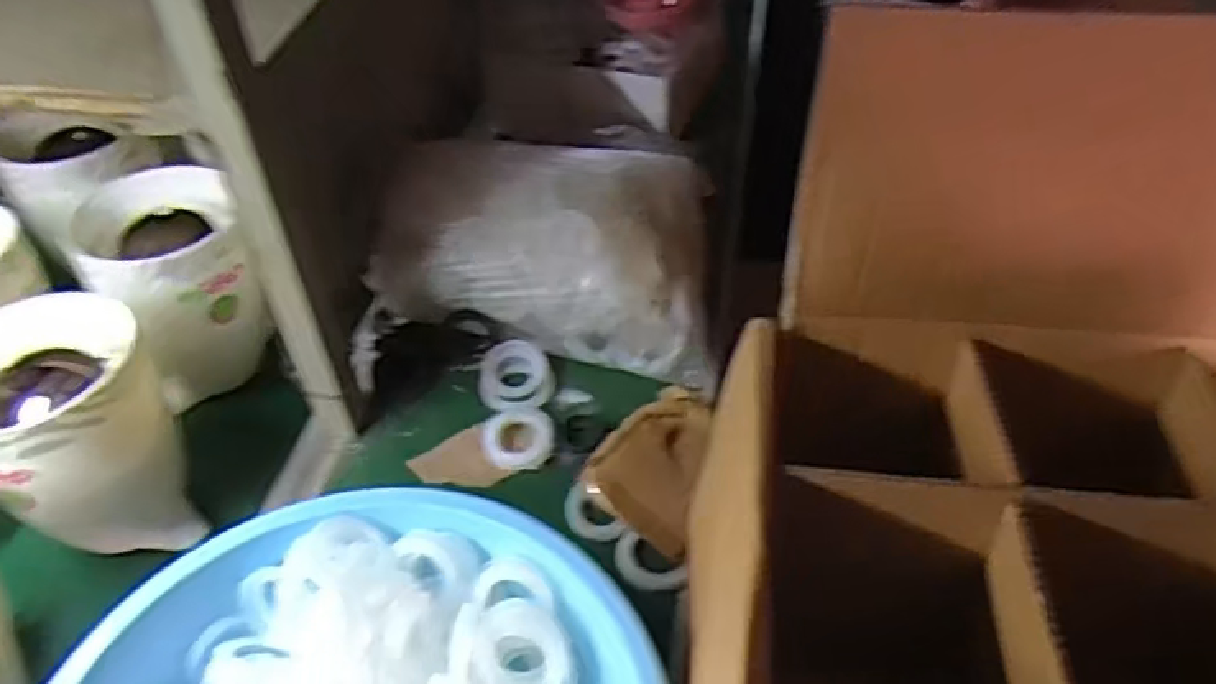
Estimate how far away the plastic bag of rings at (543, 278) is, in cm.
91.7
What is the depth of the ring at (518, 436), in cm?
83.7
